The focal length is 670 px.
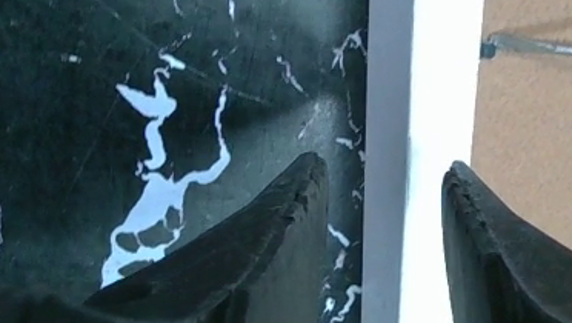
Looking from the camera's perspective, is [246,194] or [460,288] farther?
[246,194]

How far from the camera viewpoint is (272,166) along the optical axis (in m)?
0.17

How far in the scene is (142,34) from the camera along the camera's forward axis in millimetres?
152

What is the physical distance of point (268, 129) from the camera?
17.1cm

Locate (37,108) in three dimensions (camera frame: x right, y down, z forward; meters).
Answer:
(-0.053, -0.012, 0.153)

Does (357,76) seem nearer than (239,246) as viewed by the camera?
No

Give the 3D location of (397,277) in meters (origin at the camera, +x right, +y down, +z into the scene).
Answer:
(0.029, 0.030, 0.174)

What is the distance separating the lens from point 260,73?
0.537 ft

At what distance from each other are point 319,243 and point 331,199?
5.1 centimetres

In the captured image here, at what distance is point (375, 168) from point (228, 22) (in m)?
0.05

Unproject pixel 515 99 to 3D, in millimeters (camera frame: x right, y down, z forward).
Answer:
(60, -16, 165)

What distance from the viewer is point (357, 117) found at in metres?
0.18

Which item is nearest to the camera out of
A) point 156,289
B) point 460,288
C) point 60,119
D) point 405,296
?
point 156,289

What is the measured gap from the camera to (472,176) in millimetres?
125

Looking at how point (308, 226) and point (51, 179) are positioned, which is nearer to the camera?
point (308, 226)

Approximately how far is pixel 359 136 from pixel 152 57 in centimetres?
5.8

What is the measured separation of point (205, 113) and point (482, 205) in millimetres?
78

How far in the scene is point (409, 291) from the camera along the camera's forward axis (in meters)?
0.17

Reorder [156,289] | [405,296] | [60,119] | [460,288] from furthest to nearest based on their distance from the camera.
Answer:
[405,296]
[60,119]
[460,288]
[156,289]

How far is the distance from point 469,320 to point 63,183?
0.10 metres

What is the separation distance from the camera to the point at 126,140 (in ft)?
0.53

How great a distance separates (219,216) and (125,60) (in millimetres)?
47

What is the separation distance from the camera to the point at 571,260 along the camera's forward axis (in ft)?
0.28
